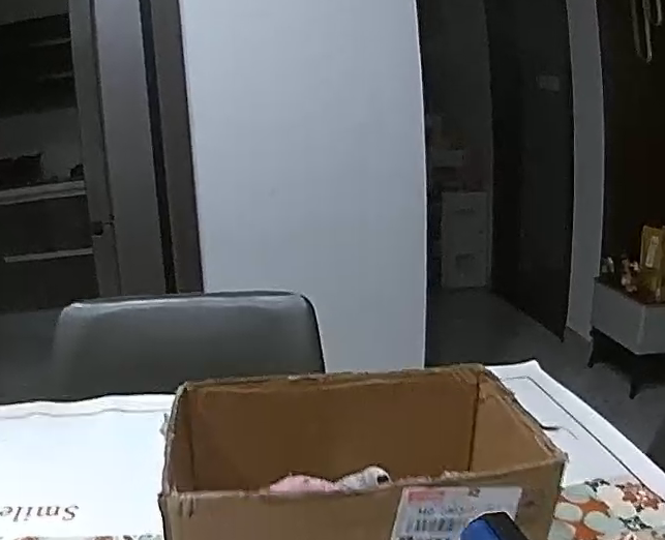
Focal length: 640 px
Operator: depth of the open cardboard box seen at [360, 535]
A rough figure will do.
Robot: Roughly 0.33 m
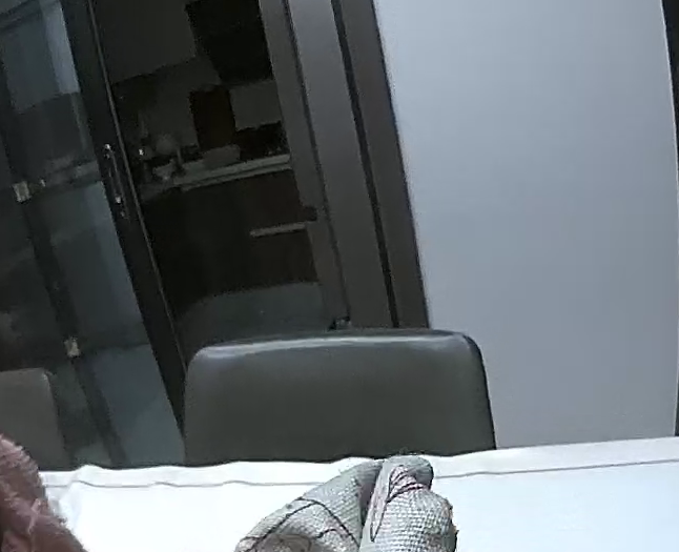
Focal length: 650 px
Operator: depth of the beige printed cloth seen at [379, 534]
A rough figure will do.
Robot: Roughly 0.11 m
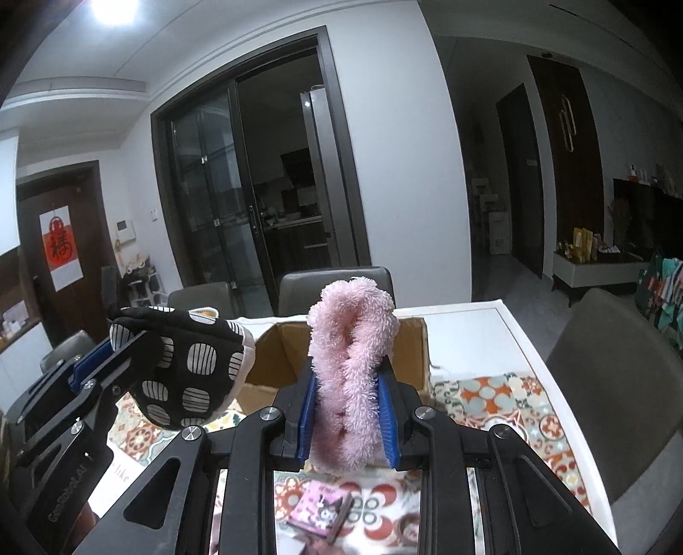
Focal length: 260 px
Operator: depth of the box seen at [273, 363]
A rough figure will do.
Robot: Roughly 0.38 m
